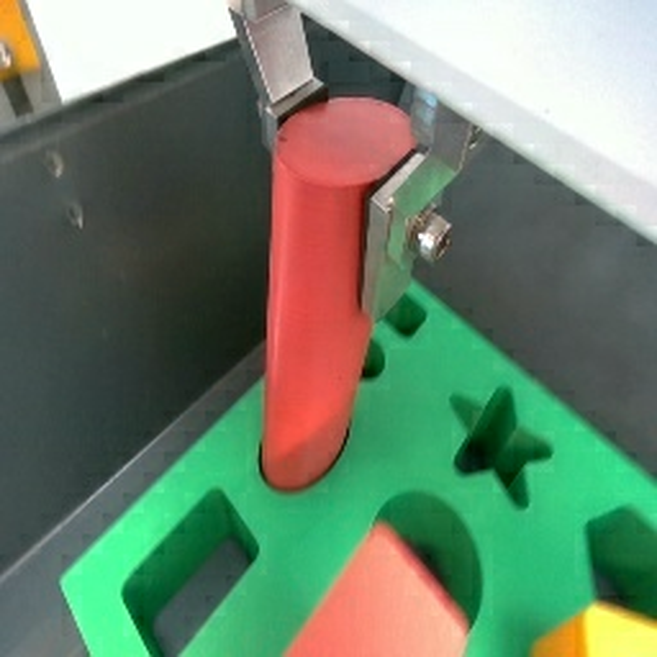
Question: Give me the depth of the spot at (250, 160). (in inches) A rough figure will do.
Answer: 10in

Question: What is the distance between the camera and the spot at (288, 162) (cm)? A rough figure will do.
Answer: 11cm

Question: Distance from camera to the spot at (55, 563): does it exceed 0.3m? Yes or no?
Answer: no

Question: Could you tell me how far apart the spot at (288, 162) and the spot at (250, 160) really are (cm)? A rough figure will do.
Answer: 16cm

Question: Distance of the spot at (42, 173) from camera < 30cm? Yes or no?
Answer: yes

